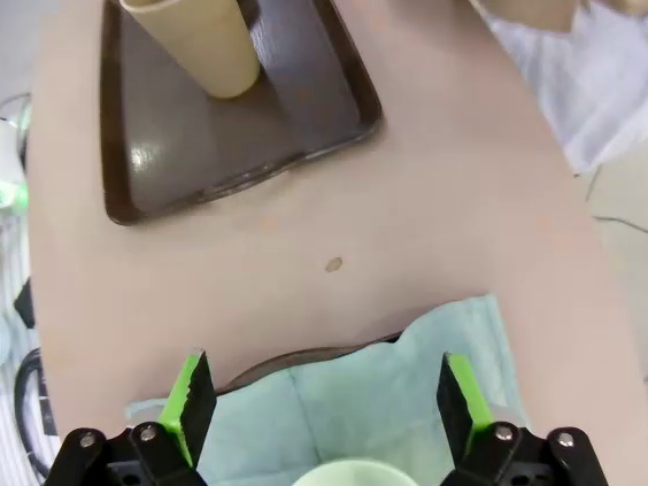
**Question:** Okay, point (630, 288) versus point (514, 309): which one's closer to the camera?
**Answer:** point (514, 309)

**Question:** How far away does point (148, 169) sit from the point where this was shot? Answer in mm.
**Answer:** about 405 mm

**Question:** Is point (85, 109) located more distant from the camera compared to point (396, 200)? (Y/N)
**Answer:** Y

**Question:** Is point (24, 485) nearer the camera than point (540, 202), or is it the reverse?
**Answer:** point (540, 202)

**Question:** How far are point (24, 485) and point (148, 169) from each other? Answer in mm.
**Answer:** about 630 mm

